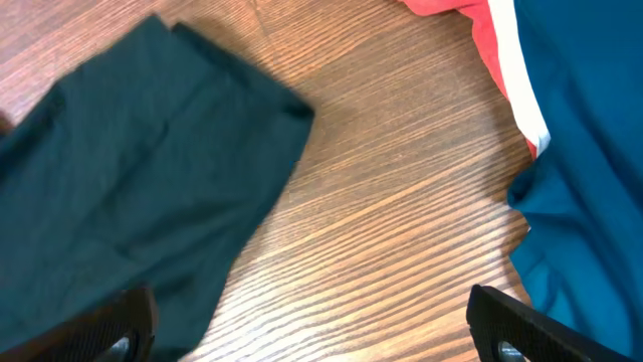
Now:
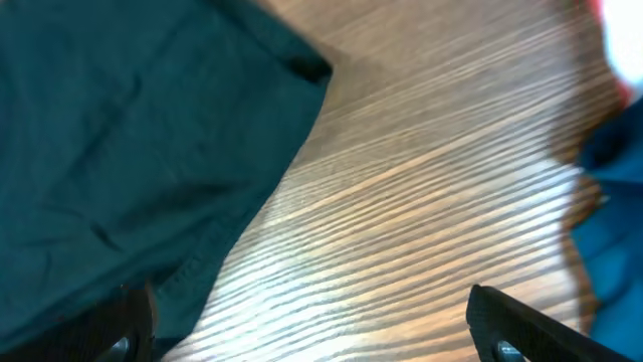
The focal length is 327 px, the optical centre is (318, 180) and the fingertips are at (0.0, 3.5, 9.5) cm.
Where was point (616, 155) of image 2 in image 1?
[528, 193]
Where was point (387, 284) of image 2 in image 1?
[367, 306]
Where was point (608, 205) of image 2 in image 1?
[530, 233]
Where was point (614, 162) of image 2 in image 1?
[527, 198]
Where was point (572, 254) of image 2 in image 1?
[512, 275]
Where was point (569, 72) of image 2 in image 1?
[491, 135]
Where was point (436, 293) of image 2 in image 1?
[408, 312]
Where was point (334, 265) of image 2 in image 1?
[321, 290]
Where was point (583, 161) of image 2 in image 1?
[509, 199]
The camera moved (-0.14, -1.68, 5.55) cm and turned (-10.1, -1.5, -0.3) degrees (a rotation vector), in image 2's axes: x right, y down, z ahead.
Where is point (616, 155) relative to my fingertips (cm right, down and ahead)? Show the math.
Same point in image 1: (528, 193)
Lens distortion: small
Corrected for the turn = (528, 193) rotated by (10.1, 1.5, 0.3) degrees = (542, 136)
Disparity in x = 542 - 616 = -74 px
Pixels from centre = 542 - 318 = 224 px
Depth = (focal length × move right - pixels from centre × move ahead) / disparity = (327 × (-0.14) - 224 × 5.55) / (-74) = (-45.78 - 1243.2) / (-74) = -1288.98 / (-74) = 17.4 cm
Right of the camera ≈ 16.1 cm
Down from the camera ≈ -1.3 cm
From the fingertips = (right, down, depth) - fingertips = (16.1, -1.3, 17.4) - (0.0, 3.5, 9.5) = (16.1, -4.8, 7.9) cm
Between the fingers? no
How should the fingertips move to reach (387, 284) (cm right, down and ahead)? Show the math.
Same point in image 1: (367, 306)
Lens distortion: small
Corrected for the turn = (367, 306) rotated by (10.1, 1.5, 0.3) degrees = (373, 244)
Disparity in y = 244 - 284 = -40 px
Pixels from centre = 244 - 180 = 64 px
Depth = (focal length × move down - pixels from centre × move ahead) / disparity = (327 × (-1.68) - 64 × 5.55) / (-40) = (-549.36 - 355.2) / (-40) = -904.56 / (-40) = 22.6 cm
Right of the camera = (x - centre x) × depth / focal length = (387 - 318) × 22.6 / 327 = 4.8 cm
Down from the camera = (y - centre y) × depth / focal length = (284 - 180) × 22.6 / 327 = 7.2 cm
From the fingertips = (right, down, depth) - fingertips = (4.8, 7.2, 22.6) - (0.0, 3.5, 9.5) = (4.8, 3.7, 13.1) cm
Between the fingers? no
